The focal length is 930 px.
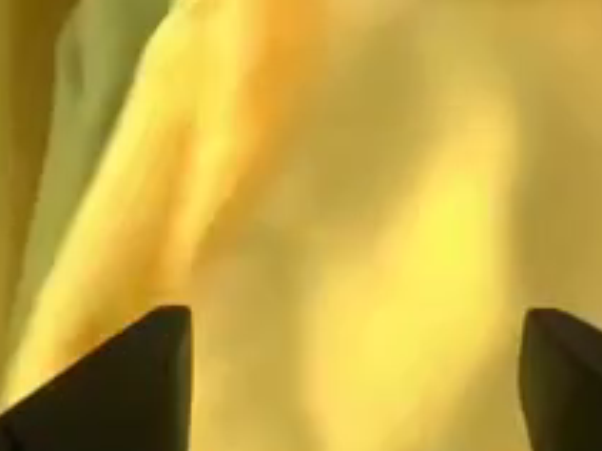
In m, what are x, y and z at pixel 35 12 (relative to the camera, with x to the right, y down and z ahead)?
(-0.062, -0.050, 0.213)

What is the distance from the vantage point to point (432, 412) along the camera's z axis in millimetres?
177

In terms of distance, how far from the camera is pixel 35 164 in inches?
8.61

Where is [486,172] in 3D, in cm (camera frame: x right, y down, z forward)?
(3.5, -1.0, 17.7)

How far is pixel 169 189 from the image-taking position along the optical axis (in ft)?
0.548

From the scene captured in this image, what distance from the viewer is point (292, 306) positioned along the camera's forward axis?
176mm

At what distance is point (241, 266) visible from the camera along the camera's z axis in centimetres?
17.2

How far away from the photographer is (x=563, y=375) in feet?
0.306

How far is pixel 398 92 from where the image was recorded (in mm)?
175

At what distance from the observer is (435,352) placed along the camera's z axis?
0.577 ft

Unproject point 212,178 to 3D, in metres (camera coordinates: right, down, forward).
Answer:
(-0.016, -0.009, 0.167)

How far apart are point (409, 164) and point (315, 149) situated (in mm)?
18

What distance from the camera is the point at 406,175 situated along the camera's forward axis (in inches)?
6.91
